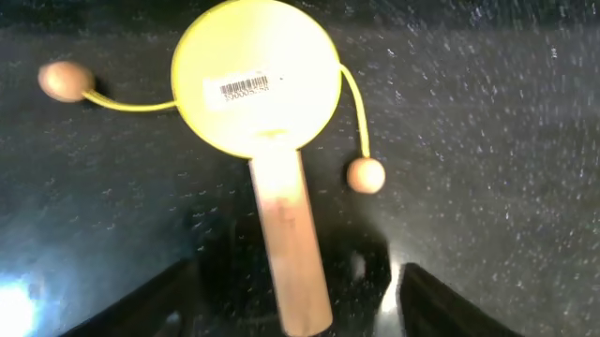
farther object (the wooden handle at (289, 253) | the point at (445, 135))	the point at (445, 135)
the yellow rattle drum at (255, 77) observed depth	4 in
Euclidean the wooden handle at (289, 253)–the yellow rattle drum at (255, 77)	2 in
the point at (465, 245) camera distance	4 in
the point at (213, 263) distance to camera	4 in
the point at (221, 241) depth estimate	4 in
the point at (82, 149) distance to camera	4 in
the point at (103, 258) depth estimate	4 in
